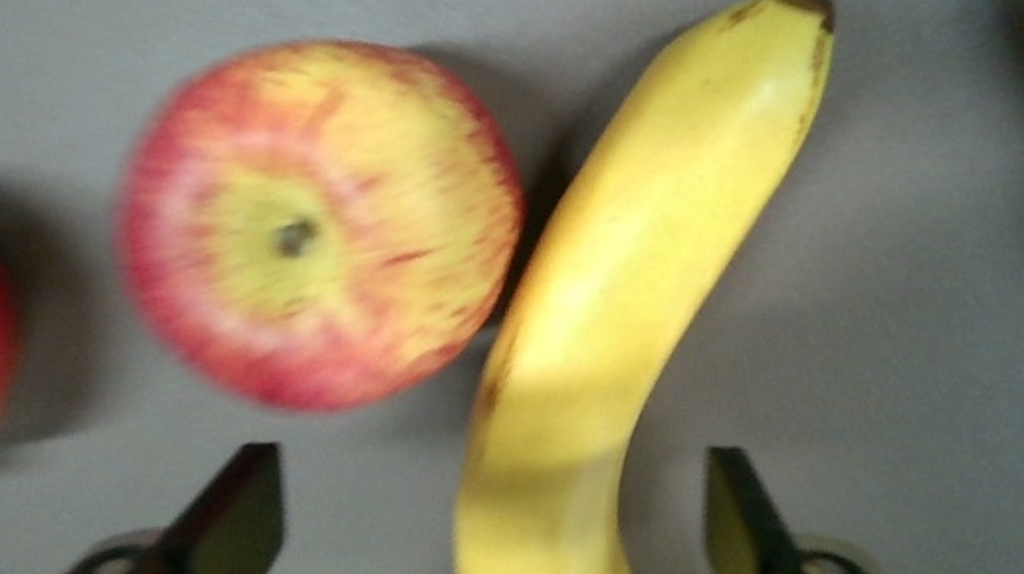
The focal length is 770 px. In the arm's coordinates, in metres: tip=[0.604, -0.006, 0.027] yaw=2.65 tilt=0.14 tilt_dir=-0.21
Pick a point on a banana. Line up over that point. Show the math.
Banana: at (704, 135)
Where the gripper would land: (492, 492)
Gap right in the picture ≈ 0.044 m
Gap up in the picture ≈ 0.075 m
Picture right, in the arm's axes = (cos(yaw), sin(yaw)) = (cos(2.65), sin(2.65)) = (-0.882, 0.472)
Picture up, in the arm's axes = (-sin(yaw), cos(yaw)) = (-0.472, -0.882)
Move = gap right * picture right + gap up * picture up = 0.044 * (-0.882, 0.472) + 0.075 * (-0.472, -0.882) = (-0.074, -0.045) m
New position = tip + move = (0.604, -0.006) + (-0.074, -0.045) = (0.530, -0.051) m
Length of the move = sqrt((-0.074)^2 + (-0.045)^2) = 0.087 m
Already lined up (within 0.02 m)? 0.087 >= 0.02, so no
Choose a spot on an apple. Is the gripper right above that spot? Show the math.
Apple: at (321, 212)
Where the gripper would land: (492, 492)
Gap right in the picture ≈ -0.022 m
Gap up in the picture ≈ 0.065 m
Picture right, in the arm's axes = (cos(yaw), sin(yaw)) = (cos(2.65), sin(2.65)) = (-0.882, 0.472)
Picture up, in the arm's axes = (-sin(yaw), cos(yaw)) = (-0.472, -0.882)
Move = gap right * picture right + gap up * picture up = -0.022 * (-0.882, 0.472) + 0.065 * (-0.472, -0.882) = (-0.011, -0.068) m
New position = tip + move = (0.604, -0.006) + (-0.011, -0.068) = (0.593, -0.074) m
Length of the move = sqrt((-0.011)^2 + (-0.068)^2) = 0.069 m
Lined up (within 0.02 m)? 0.069 >= 0.02, so no
